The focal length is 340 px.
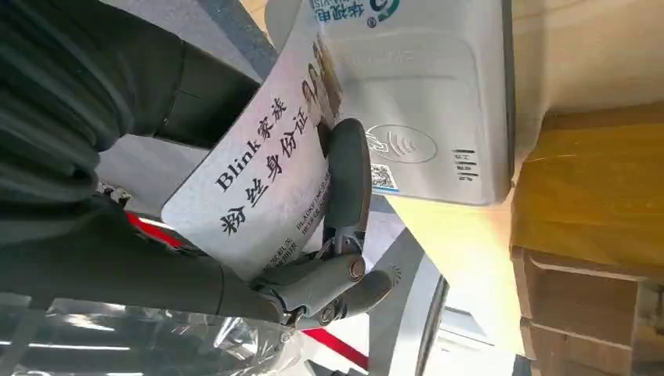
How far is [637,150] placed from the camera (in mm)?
116

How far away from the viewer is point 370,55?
12.5 cm

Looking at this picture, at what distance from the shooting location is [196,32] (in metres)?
1.390

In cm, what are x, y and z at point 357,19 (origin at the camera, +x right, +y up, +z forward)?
(0.9, 6.0, 11.8)

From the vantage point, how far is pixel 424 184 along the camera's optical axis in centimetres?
17.6

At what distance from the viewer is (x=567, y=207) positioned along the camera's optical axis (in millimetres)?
118

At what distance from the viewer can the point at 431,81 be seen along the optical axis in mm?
122

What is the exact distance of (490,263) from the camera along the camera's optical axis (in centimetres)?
29.5

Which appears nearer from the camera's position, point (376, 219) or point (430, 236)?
point (430, 236)

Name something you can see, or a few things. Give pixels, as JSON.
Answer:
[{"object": "card", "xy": [258, 176]}]

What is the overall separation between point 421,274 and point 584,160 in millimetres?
1253

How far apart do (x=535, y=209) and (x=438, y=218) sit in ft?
0.470

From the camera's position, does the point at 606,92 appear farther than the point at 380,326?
No

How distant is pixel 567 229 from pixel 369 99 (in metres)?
0.086

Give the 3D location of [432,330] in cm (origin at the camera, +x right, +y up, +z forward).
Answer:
(46.2, -64.4, 155.6)

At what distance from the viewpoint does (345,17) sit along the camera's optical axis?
12.0cm

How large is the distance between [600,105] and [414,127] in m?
0.072

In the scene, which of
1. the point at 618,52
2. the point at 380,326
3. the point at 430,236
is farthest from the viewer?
the point at 380,326
